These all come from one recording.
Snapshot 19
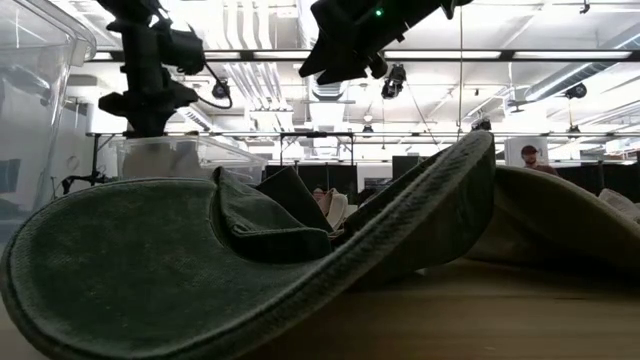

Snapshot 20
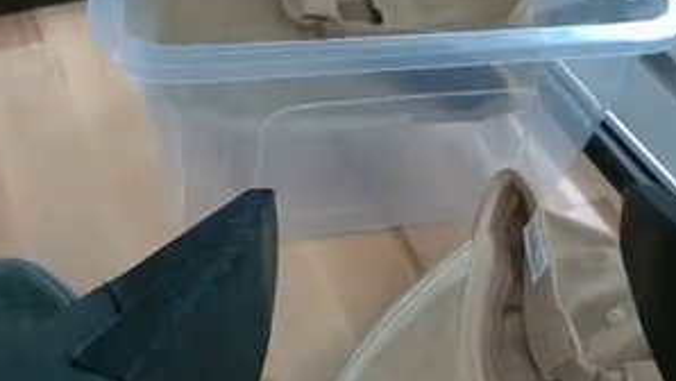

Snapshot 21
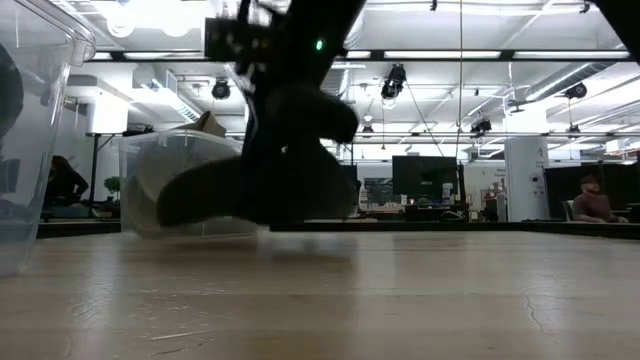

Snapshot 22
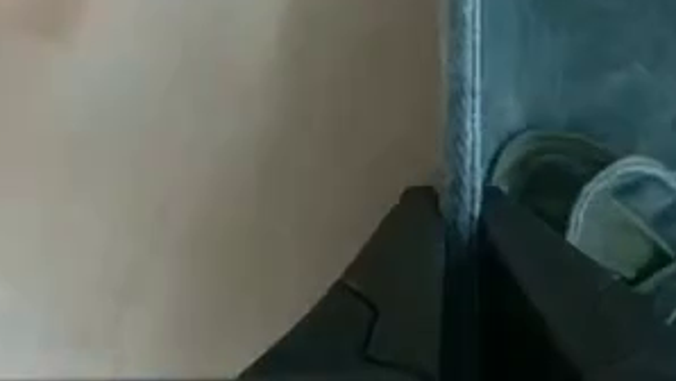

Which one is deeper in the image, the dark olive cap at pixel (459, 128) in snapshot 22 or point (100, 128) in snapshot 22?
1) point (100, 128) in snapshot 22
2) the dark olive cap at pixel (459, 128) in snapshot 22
1
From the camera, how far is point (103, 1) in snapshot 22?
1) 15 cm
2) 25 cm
1
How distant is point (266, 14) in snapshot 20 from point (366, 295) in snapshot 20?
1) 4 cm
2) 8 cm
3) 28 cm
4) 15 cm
4
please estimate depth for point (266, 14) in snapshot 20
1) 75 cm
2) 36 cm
2
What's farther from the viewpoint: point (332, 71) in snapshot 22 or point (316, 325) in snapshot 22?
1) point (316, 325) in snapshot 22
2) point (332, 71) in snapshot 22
2
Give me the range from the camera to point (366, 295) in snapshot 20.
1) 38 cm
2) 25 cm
1
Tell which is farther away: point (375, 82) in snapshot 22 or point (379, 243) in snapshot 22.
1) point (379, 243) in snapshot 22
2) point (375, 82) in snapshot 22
2
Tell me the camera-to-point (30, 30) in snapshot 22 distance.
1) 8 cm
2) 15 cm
2
